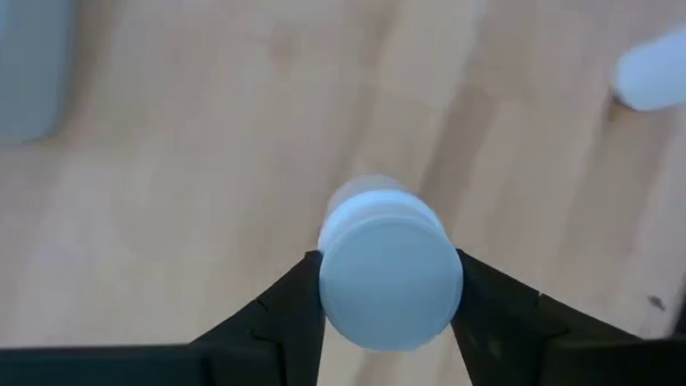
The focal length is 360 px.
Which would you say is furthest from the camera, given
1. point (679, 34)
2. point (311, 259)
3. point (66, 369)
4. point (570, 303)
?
point (570, 303)

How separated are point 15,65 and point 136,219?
3.93 inches

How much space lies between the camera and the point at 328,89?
20.6cm

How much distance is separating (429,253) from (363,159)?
0.418ft

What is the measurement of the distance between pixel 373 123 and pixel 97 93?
0.150 m

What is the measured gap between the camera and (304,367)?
0.251 ft

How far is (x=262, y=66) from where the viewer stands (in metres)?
0.203

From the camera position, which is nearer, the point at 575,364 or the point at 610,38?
the point at 575,364

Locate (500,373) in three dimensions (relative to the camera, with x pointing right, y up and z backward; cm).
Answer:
(3.1, -3.6, -7.1)

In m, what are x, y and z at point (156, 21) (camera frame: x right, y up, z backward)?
(-0.101, 0.093, -0.198)

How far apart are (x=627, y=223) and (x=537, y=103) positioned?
0.313 ft

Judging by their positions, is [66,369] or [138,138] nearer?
[66,369]

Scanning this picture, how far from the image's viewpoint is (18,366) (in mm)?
35

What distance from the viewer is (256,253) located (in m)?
0.203

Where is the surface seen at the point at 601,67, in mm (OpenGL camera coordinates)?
(159, 77, -220)

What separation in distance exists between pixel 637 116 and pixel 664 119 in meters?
0.019

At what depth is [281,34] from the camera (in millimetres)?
203

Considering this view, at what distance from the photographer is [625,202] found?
0.223 m

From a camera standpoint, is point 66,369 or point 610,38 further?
point 610,38

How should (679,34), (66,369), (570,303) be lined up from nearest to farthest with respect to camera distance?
(66,369) < (679,34) < (570,303)

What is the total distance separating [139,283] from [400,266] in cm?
17.0

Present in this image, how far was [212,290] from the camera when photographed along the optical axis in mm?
200

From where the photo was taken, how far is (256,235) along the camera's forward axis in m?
0.203
